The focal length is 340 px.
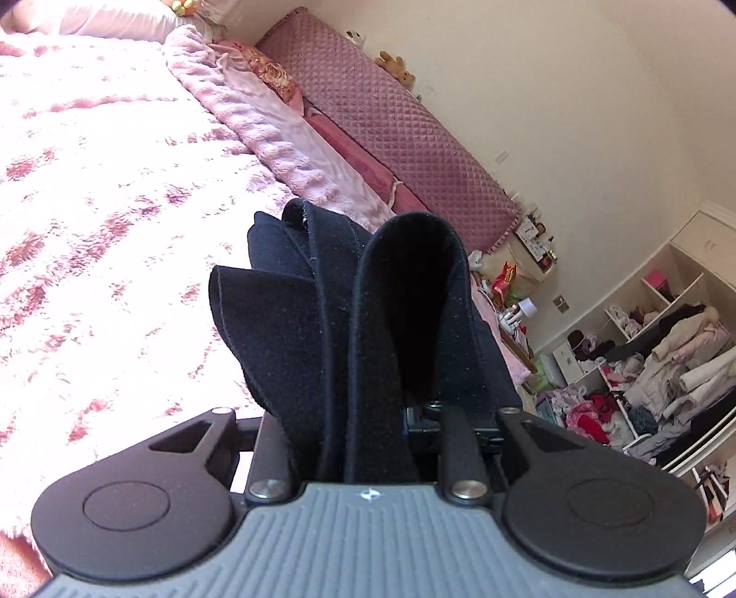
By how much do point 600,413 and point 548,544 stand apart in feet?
8.463

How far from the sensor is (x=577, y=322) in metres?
2.586

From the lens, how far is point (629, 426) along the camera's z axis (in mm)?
1643

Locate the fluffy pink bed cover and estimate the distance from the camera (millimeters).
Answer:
(92, 207), 315 millimeters

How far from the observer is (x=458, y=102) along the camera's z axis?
1.915 metres

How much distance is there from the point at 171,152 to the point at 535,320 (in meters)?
2.761

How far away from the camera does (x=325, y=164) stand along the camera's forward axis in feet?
3.418

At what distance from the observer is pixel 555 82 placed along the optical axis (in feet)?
5.645

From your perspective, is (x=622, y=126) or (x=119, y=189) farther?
(x=622, y=126)

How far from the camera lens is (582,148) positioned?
1.923m

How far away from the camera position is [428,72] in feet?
6.000

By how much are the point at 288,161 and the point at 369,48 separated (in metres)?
1.591

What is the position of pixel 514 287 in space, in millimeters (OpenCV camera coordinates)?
(931, -133, 2100)

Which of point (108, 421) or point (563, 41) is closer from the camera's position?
point (108, 421)

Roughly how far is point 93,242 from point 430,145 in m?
1.914

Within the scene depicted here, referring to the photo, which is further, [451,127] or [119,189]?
[451,127]

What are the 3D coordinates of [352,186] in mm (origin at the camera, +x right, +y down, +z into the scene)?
(-60, -404, 1105)

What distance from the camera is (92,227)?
0.305m
